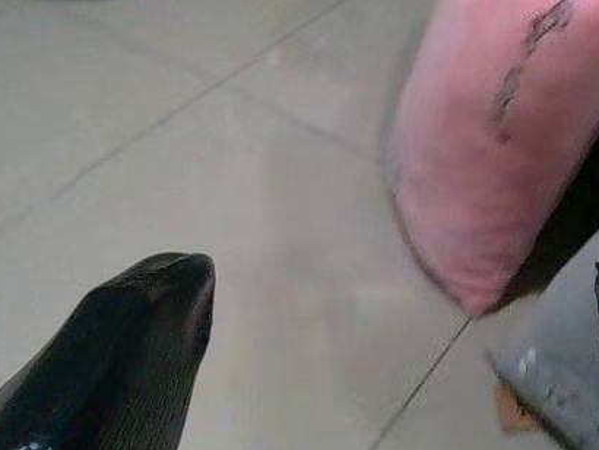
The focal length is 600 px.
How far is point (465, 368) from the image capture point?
1.939ft

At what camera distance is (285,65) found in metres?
0.963

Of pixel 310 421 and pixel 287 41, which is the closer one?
pixel 310 421

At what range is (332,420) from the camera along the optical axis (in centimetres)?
58.2

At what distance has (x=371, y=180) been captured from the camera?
0.779 meters

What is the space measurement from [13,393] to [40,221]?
822 millimetres

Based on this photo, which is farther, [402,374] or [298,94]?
[298,94]

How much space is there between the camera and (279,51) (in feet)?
3.251

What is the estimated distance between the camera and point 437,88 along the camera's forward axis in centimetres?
54.5

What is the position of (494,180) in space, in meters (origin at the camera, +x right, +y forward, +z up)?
(0.177, 0.521, 0.040)

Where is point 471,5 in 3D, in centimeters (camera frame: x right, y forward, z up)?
(14.9, 49.9, 19.1)

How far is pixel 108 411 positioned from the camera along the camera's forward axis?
6.6cm

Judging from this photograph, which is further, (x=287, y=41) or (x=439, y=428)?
(x=287, y=41)

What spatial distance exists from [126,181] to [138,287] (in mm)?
789

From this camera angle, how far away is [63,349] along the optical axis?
7.0 cm

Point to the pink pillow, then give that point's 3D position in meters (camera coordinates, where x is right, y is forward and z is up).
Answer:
(516, 88), at (0.175, 0.460, 0.110)

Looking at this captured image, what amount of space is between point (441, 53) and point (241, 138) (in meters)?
0.388

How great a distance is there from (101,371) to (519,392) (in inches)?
21.35
